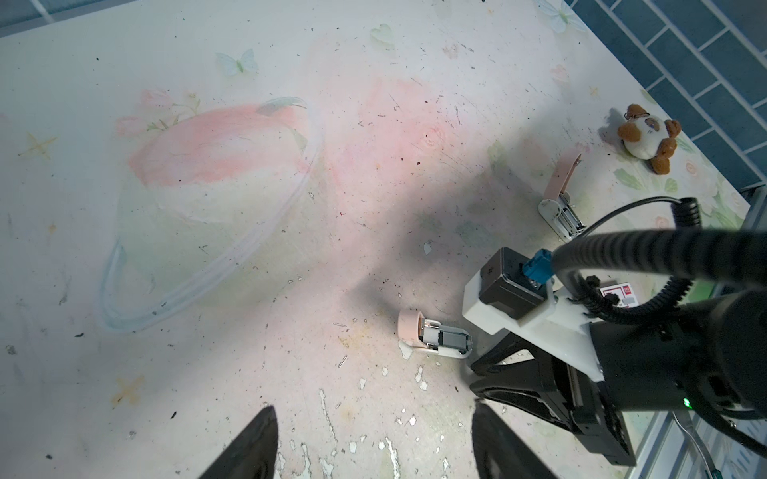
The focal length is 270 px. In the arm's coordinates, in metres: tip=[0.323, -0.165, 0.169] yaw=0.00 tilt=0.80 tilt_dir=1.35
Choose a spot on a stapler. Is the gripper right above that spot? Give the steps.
Stapler: at (432, 337)
Going straight down, the gripper lands at: (330, 380)
Error right in the picture ≈ 0.088 m
Error up in the picture ≈ 0.033 m
Picture right, in the arm's axes = (cos(yaw), sin(yaw)) = (cos(0.00), sin(0.00)) = (1.000, 0.000)
Picture up, in the arm's axes = (-sin(yaw), cos(yaw)) = (0.000, 1.000)
Move = error right × picture right + error up × picture up = 0.088 × (1.000, 0.000) + 0.033 × (0.000, 1.000) = (0.088, 0.033) m
New position = tip + move = (0.323, -0.165) + (0.088, 0.033) = (0.411, -0.132) m
Distance to move = √(0.088² + 0.033²) = 0.094 m
Lined up (within 0.02 m)? 0.094 ≥ 0.02, so no
